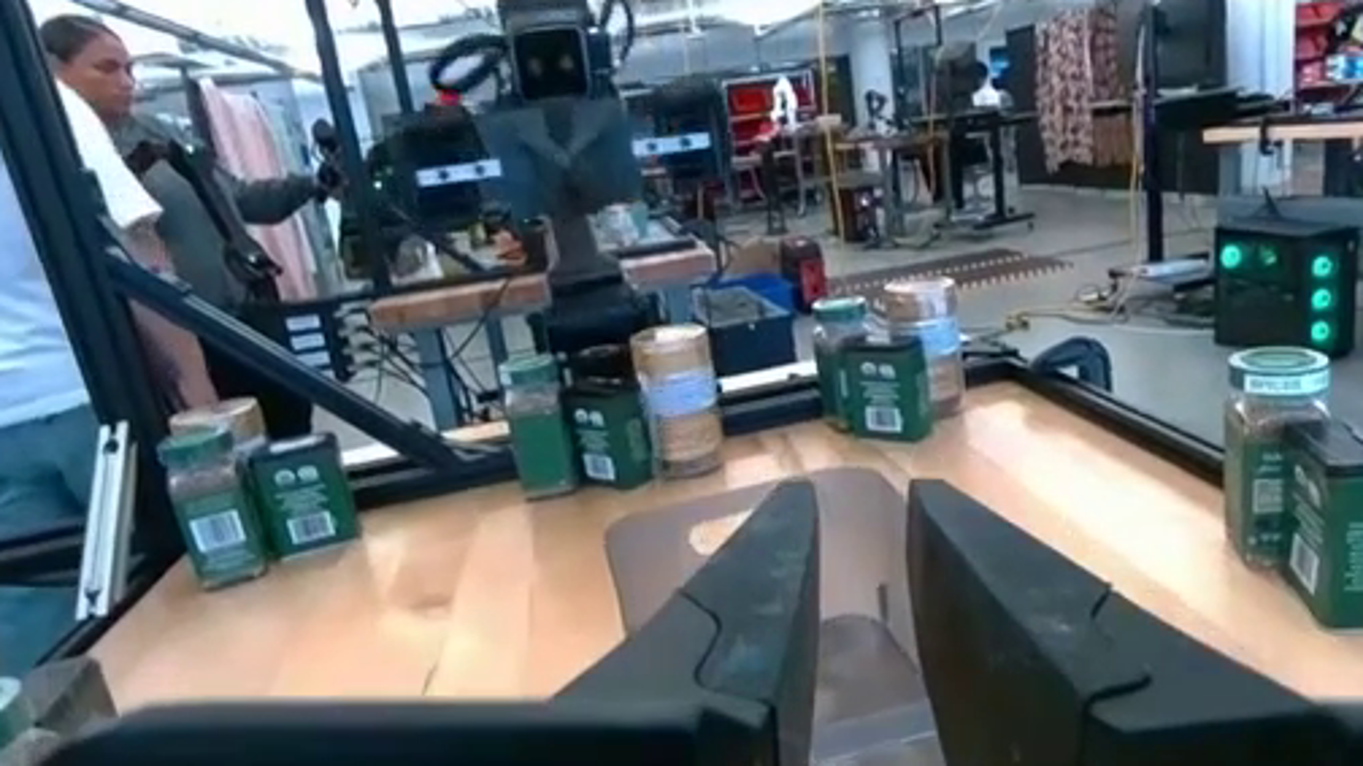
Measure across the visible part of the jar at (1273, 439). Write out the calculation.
Actual size ≈ 11.5 cm
Edges: (1263, 567), (1281, 348)
Size in the image = √((1281 − 1263)² + (567 − 348)²) = 220 px
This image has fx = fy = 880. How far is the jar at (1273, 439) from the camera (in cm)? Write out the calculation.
Depth = focal length × actual size / size in the image = 880 × 11.5 / 220 = 46.0 cm
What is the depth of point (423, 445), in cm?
72.6
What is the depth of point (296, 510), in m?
0.640
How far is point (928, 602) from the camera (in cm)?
9.8
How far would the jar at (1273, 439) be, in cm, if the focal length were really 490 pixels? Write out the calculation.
Depth = focal length × actual size / size in the image = 490 × 11.5 / 220 = 25.6 cm
